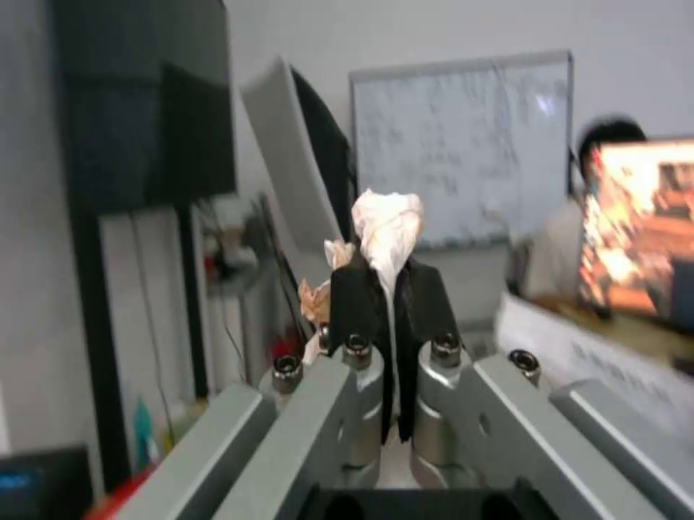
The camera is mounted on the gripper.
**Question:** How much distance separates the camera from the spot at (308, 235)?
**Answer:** 1.86 meters.

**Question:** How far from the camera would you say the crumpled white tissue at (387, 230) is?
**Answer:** 0.12 meters.

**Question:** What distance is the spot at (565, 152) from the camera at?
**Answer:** 2.79 meters.

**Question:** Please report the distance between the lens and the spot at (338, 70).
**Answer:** 2.72 meters.

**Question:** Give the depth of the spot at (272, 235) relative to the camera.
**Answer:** 2.74 meters.

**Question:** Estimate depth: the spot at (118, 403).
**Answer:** 0.80 meters.

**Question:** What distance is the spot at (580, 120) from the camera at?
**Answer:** 2.74 meters.

